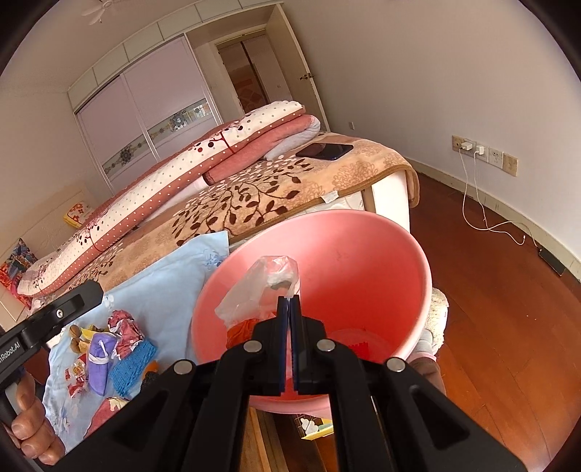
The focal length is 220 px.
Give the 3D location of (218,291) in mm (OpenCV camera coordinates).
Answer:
(-79, 49, 239)

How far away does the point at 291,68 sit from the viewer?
2.205 metres

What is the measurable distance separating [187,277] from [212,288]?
0.114 metres

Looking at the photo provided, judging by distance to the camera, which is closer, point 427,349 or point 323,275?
point 323,275

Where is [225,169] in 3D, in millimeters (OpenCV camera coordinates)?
(-185, -227, 610)

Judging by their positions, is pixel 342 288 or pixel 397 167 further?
pixel 397 167

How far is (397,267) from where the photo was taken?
20.4 centimetres

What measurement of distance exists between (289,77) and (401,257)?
3.293 metres

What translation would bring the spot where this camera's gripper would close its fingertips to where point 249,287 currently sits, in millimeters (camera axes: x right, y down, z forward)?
(-24, -13, -4)

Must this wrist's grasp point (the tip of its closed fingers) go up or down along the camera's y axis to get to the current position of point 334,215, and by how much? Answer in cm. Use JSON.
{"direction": "up", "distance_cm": 7.3}

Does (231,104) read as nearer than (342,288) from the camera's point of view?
No

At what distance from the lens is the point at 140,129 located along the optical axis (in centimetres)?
194.8

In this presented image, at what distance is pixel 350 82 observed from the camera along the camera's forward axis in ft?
4.814

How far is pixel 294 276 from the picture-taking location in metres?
0.128

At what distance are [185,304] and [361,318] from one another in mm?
256

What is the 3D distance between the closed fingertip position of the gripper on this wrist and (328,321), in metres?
0.228

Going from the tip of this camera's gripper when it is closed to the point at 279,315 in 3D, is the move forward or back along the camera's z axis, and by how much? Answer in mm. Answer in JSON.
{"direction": "back", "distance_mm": 30}

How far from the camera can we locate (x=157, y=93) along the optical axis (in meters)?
1.778

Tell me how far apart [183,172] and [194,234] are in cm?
24.9

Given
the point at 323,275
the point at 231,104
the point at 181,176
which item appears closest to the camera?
the point at 323,275

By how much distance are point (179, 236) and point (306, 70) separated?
95.99 inches

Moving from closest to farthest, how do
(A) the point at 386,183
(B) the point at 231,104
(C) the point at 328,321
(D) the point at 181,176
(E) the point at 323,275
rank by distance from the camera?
(E) the point at 323,275, (C) the point at 328,321, (A) the point at 386,183, (D) the point at 181,176, (B) the point at 231,104

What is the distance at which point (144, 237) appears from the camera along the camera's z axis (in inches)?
20.91

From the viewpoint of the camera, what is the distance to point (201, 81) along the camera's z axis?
73.03 inches

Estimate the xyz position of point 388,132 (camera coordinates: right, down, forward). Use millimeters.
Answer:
(756, -867, 1417)

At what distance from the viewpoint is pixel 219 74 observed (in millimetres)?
2213

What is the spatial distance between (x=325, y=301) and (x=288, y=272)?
21.0 cm
